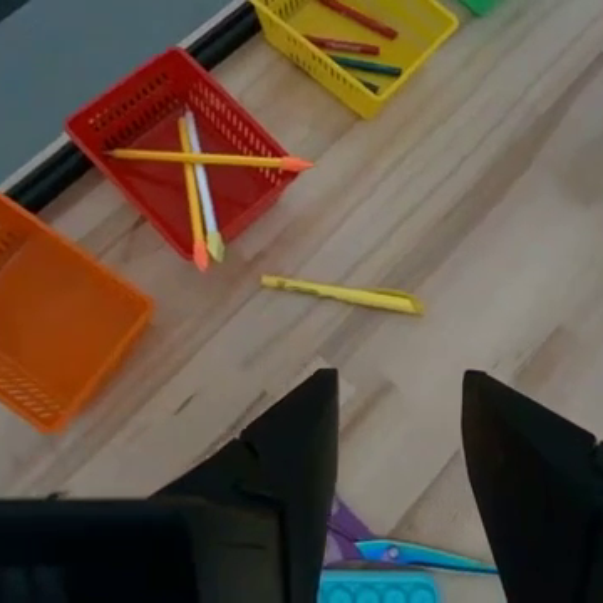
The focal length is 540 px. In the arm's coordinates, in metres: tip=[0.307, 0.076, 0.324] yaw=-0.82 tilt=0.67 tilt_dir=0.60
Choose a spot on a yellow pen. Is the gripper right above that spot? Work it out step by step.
Yellow pen: at (340, 293)
Spot straight below the gripper: (320, 459)
Error right in the picture ~ 0.013 m
Error up in the picture ~ 0.131 m
Picture right, in the arm's axes = (cos(yaw), sin(yaw)) = (cos(-0.82), sin(-0.82)) = (0.682, -0.731)
Picture up, in the arm's axes = (-sin(yaw), cos(yaw)) = (0.731, 0.682)
Move = error right * picture right + error up * picture up = 0.013 * (0.682, -0.731) + 0.131 * (0.731, 0.682) = (0.105, 0.080) m
Goal = tip + move = (0.307, 0.076) + (0.105, 0.080) = (0.412, 0.156) m
Length of the move = sqrt(0.105**2 + 0.080**2) = 0.132 m
Lined up (within 0.02 m)? 0.132 >= 0.02, so no
